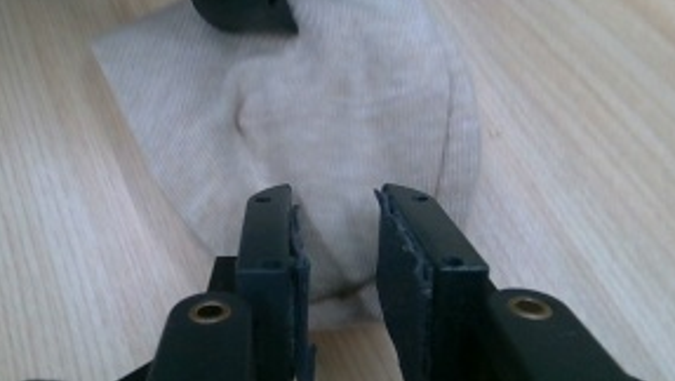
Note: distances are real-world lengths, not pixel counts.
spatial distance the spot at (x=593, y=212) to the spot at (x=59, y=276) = 13.1 centimeters.
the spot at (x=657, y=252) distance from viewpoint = 12.6 centimeters.
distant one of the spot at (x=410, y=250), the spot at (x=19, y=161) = The spot at (x=19, y=161).
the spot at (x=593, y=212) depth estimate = 13.0 centimeters.
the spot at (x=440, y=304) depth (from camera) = 6.9 centimeters.
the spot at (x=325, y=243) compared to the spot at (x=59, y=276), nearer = The spot at (x=325, y=243).
